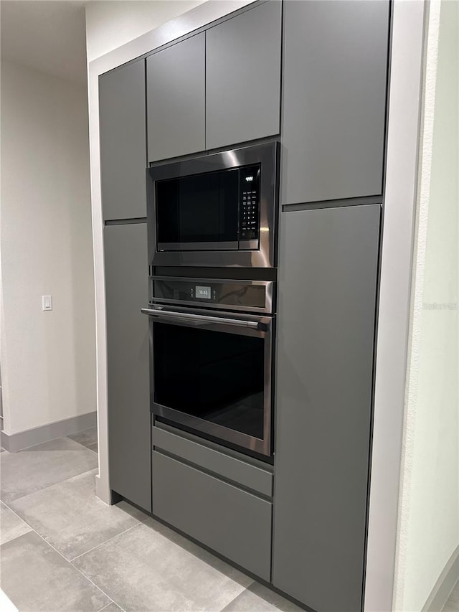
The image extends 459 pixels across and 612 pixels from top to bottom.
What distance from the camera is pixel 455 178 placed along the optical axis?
1497mm

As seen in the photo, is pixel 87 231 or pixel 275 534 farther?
pixel 87 231

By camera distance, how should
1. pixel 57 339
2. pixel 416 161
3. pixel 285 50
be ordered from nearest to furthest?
pixel 416 161
pixel 285 50
pixel 57 339

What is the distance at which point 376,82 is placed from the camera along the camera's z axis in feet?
4.38

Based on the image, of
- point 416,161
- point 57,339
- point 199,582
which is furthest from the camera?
point 57,339

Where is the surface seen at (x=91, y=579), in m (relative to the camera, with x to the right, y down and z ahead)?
(-0.59, 1.17, 1.92)

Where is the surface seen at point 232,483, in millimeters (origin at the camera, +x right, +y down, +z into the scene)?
(10, 742, 1866)

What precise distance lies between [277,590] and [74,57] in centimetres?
315

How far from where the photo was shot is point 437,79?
125cm

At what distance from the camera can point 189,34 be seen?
182 cm

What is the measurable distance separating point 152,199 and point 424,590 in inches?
74.9

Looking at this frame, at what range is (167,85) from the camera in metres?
1.93

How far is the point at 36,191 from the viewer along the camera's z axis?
10.3ft

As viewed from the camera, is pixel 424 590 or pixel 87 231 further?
pixel 87 231

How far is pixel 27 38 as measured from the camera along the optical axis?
257cm

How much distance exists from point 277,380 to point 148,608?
1.05 m

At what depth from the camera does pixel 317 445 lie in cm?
157

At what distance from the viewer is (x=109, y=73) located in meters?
2.17

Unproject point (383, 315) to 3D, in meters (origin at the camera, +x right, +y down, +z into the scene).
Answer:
(0.47, 0.03, 1.38)

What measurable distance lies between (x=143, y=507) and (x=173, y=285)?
1181 mm

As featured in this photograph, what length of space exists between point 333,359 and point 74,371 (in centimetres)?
253

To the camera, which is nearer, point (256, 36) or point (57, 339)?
point (256, 36)

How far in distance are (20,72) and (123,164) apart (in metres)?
1.48
